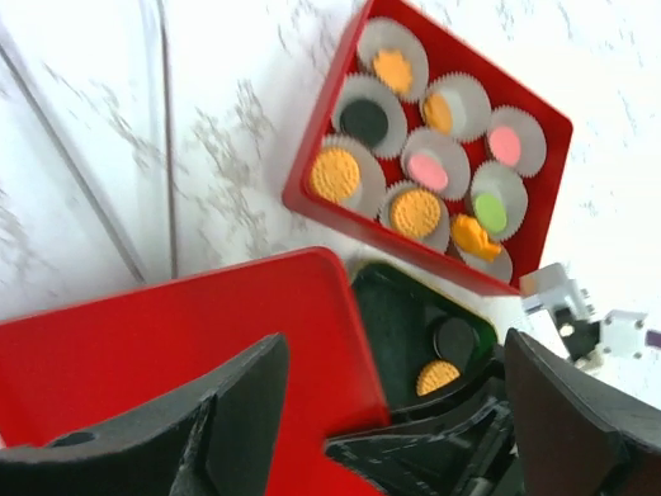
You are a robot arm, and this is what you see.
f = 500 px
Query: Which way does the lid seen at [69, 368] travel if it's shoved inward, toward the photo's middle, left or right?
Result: Right
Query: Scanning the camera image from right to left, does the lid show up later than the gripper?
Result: Yes
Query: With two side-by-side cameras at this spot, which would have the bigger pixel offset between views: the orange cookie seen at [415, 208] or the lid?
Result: The lid
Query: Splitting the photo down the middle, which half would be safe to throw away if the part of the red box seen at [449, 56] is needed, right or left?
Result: Left
